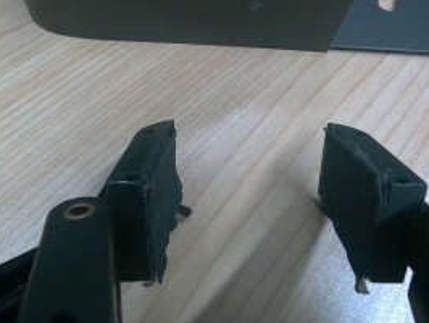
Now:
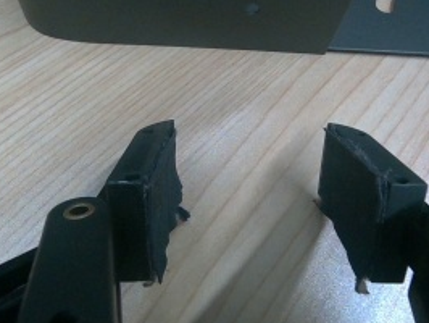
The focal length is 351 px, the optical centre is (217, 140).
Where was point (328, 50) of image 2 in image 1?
[330, 48]
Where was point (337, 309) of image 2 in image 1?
[339, 304]
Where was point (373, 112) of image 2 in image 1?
[375, 109]
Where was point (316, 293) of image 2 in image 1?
[318, 288]
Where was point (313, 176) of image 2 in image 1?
[314, 175]
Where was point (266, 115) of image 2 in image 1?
[269, 112]
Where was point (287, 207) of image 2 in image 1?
[289, 203]
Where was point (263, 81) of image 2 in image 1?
[266, 78]
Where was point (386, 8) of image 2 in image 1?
[388, 7]
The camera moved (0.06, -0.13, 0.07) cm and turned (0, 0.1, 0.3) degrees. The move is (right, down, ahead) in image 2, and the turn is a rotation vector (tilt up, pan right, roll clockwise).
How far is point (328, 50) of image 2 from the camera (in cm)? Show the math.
Match in image 1: (330, 48)
Lens distortion: small
Without the rotation = (330, 48) rotated by (0, -0.1, -0.3) degrees = (329, 47)
Disparity in y = 47 - 50 = -3 px, too small to triangulate
Depth: about 13.9 cm
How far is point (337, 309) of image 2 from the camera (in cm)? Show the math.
Match in image 1: (339, 304)
Lens distortion: small
Without the rotation = (339, 304) rotated by (0, -0.1, -0.3) degrees = (339, 303)
Disparity in y = 303 - 309 = -6 px, too small to triangulate
Depth: about 9.6 cm
